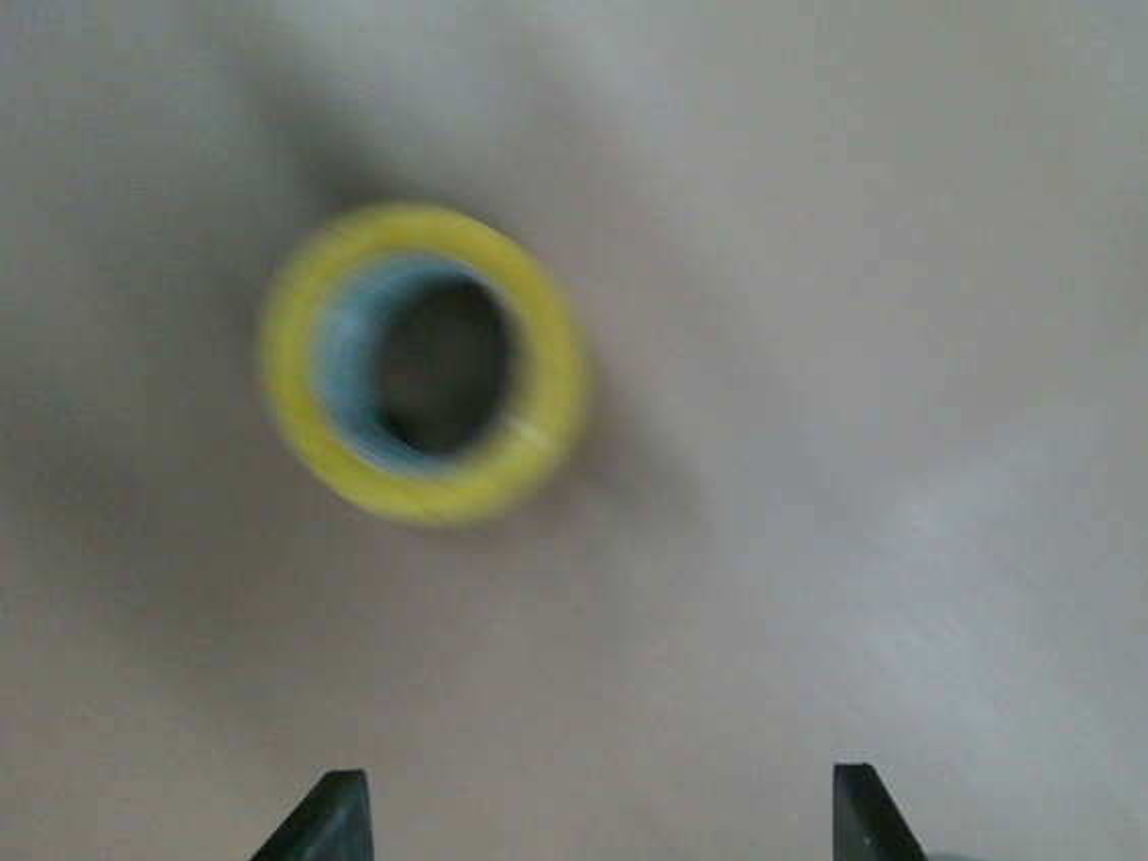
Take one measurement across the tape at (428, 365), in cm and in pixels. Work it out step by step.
Real size ≈ 11.2 cm
Edges: (315, 471), (528, 258)
Apparent size = √((528 − 315)² + (471 − 258)²) = 301 px
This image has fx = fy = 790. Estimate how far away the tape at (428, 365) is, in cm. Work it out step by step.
Depth = focal length × real size / apparent size = 790 × 11.2 / 301 = 29.4 cm
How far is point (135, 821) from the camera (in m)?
0.35
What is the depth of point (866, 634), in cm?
33.8
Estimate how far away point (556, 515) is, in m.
0.33
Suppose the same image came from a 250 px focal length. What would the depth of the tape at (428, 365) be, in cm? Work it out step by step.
Depth = focal length × real size / apparent size = 250 × 11.2 / 301 = 9.3 cm
